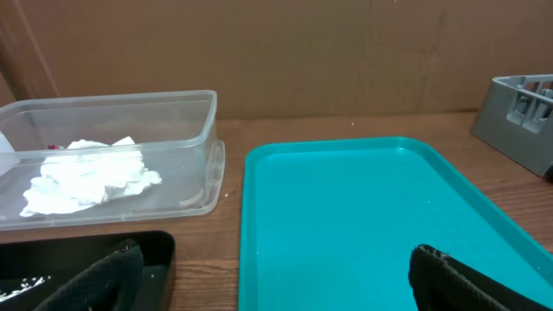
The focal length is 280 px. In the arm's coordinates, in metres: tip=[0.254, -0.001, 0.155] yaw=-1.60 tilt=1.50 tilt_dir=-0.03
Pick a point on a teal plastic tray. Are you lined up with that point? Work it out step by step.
Teal plastic tray: at (352, 199)
Going straight down, the gripper lands: below the picture
Offset right in the picture ≈ 0.096 m
Offset up in the picture ≈ 0.225 m
Picture right, in the arm's axes = (cos(yaw), sin(yaw)) = (cos(-1.60), sin(-1.60)) = (-0.029, -1.000)
Picture up, in the arm's axes = (-sin(yaw), cos(yaw)) = (1.000, -0.029)
Move = offset right * picture right + offset up * picture up = 0.096 * (-0.029, -1.000) + 0.225 * (1.000, -0.029) = (0.222, -0.103) m
Target = tip + move = (0.254, -0.001) + (0.222, -0.103) = (0.476, -0.104) m
Length of the move = sqrt(0.222^2 + (-0.103)^2) = 0.245 m
Lined up (within 0.02 m)? 0.245 >= 0.02, so no
